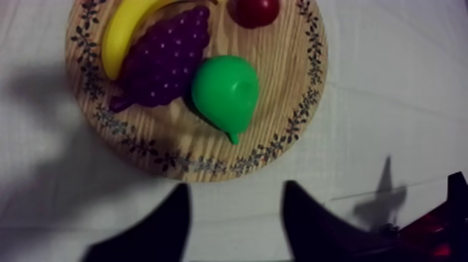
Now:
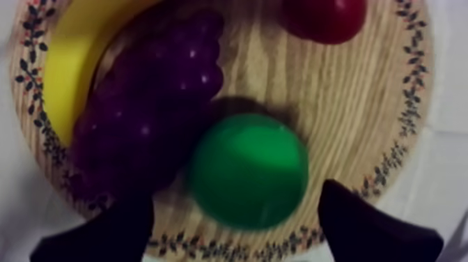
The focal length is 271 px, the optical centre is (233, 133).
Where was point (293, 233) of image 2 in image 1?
[253, 150]
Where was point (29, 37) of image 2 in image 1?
[86, 13]
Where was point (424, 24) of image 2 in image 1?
[317, 19]
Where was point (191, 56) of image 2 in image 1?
[198, 23]
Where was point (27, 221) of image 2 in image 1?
[45, 162]
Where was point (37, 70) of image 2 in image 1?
[89, 34]
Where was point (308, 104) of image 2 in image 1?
[252, 64]
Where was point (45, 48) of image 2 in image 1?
[97, 21]
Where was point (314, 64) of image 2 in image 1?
[253, 42]
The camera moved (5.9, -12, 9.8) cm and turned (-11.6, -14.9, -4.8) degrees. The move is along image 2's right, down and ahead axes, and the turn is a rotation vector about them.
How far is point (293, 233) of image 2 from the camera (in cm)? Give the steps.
In image 1: (253, 150)
Lens distortion: too large to triangulate
Depth ≈ 20.5 cm
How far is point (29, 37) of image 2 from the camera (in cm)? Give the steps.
In image 1: (86, 13)
Lens distortion: too large to triangulate
Depth ≈ 13.8 cm
